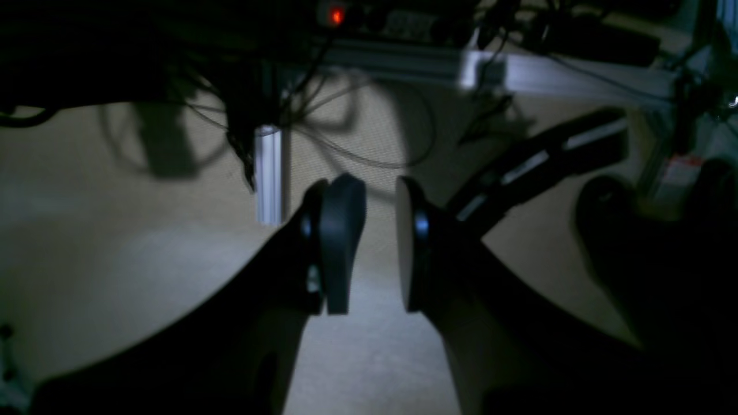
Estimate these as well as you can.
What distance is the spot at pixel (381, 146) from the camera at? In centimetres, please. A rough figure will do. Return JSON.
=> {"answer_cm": 36}
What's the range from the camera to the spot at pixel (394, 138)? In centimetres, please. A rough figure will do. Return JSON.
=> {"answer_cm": 36}
